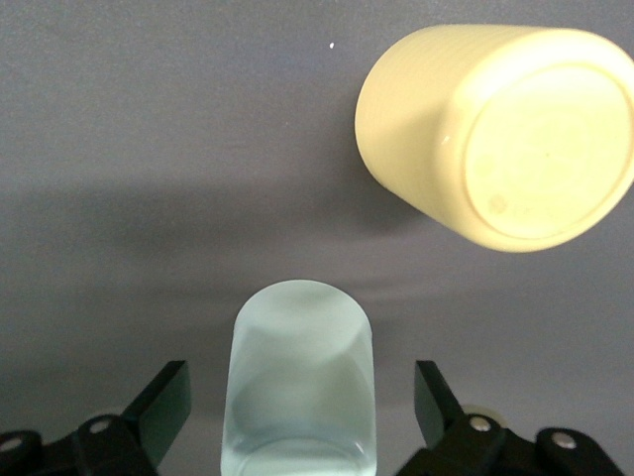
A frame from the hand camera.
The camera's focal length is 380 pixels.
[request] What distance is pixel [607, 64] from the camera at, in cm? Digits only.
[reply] 8.9
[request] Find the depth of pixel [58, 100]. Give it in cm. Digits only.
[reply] 16.0
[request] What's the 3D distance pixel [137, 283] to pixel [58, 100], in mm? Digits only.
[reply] 89
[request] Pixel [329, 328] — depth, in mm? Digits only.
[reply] 171
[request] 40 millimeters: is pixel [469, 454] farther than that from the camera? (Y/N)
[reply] Y
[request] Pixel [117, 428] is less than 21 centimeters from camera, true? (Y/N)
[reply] Y
